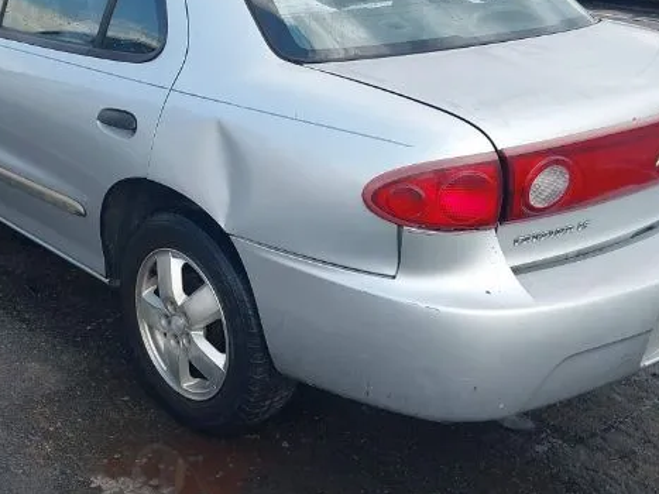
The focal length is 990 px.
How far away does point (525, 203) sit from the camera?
2369 millimetres

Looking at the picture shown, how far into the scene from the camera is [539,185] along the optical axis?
2.37 metres

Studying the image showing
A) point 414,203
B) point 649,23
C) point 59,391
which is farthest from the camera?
point 649,23

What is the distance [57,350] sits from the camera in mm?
3532

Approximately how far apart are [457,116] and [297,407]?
50.7 inches

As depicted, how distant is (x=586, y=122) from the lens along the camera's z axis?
2.45 m

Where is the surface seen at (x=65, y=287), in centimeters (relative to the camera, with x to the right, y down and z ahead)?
(-109, 17, 404)

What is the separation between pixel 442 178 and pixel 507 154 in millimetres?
165

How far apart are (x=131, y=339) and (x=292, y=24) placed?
116cm

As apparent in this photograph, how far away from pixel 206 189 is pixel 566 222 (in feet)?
3.08

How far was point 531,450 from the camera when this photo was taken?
3089 mm

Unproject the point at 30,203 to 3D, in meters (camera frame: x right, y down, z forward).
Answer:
(-1.09, -0.16, 3.53)

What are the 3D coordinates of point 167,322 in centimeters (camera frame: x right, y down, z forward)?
(-50, 23, 301)

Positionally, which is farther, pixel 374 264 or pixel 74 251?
pixel 74 251

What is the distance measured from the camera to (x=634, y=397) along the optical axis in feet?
11.2

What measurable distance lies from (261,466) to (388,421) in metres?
0.49

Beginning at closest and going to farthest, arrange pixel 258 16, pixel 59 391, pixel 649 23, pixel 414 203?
pixel 414 203 < pixel 258 16 < pixel 59 391 < pixel 649 23

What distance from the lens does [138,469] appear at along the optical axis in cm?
289

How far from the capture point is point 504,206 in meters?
2.35

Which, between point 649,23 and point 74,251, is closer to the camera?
point 74,251

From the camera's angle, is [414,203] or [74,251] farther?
[74,251]

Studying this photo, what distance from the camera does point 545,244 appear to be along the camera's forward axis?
97.3 inches

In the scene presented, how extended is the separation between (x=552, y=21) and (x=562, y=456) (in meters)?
1.36
